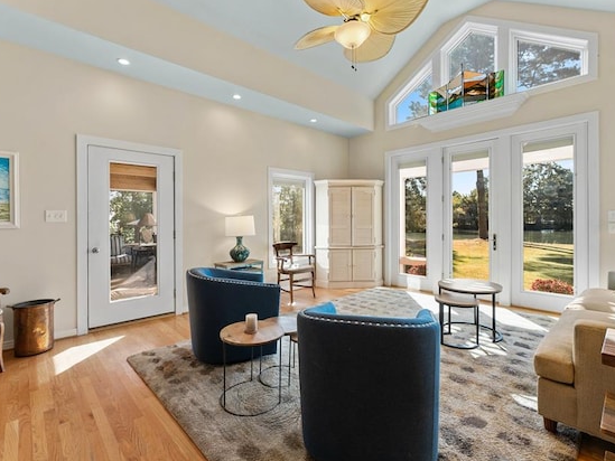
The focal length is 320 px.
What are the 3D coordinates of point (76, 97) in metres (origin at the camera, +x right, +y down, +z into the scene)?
(-2.52, -1.45, 3.52)

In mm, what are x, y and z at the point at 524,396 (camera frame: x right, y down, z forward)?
(1514, 1160, 2240)

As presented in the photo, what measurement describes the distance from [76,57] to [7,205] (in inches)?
66.8

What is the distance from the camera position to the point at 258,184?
5223 millimetres

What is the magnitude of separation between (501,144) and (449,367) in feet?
11.4

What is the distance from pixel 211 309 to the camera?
8.81ft

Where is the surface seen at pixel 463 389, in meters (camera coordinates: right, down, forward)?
(1.14, 1.17, 2.35)

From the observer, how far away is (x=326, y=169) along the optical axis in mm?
6347

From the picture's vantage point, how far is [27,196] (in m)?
3.24

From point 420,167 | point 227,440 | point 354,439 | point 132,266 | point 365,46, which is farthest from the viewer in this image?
point 420,167

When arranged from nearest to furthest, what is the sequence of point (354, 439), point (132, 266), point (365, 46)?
point (354, 439)
point (365, 46)
point (132, 266)

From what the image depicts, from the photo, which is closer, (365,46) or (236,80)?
(365,46)

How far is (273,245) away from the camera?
5.33 meters

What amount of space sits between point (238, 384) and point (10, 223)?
2789 millimetres

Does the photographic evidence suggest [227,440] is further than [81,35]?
No

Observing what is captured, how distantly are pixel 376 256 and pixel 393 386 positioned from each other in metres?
4.75

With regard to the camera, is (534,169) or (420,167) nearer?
(534,169)

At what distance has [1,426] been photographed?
197cm

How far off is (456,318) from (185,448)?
3.39 meters

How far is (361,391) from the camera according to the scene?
143 cm

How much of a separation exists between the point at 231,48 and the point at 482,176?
4.01m

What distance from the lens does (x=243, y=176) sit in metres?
5.02

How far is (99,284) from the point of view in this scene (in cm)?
371
